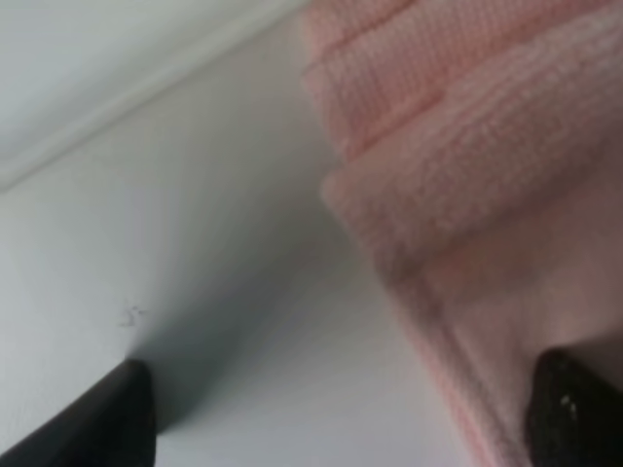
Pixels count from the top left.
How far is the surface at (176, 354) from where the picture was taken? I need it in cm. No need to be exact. ~12 cm.
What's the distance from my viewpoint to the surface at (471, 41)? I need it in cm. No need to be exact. ~10 cm.
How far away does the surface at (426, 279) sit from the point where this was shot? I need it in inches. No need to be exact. ~4 in.
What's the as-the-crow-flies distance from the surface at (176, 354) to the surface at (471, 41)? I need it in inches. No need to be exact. ~3 in.
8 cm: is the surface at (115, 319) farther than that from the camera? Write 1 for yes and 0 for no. 1
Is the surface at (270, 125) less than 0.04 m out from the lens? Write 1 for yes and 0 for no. 0
